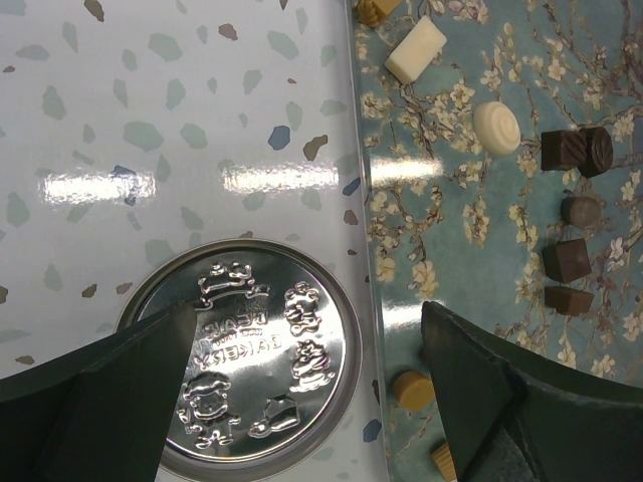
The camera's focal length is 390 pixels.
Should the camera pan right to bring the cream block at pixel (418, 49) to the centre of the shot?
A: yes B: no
A
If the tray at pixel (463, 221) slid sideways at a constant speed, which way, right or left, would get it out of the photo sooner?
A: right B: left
A
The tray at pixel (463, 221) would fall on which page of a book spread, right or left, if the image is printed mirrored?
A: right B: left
B
